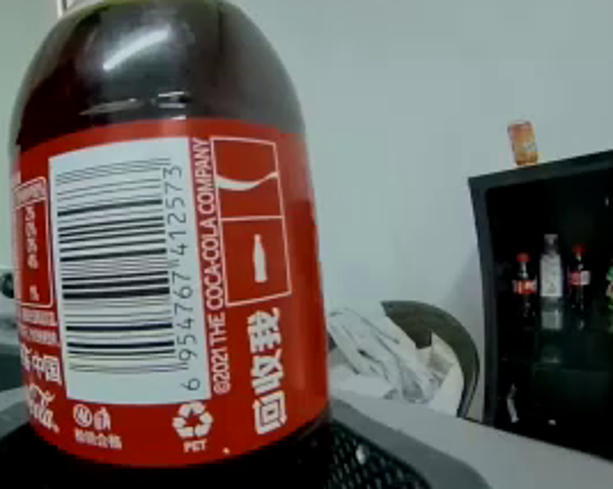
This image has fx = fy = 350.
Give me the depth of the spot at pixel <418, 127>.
126.2 cm

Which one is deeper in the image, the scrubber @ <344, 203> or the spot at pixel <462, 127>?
not found

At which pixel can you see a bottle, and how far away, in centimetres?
<164, 281>, 6.4 cm

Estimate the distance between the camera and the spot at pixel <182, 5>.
7.3 cm

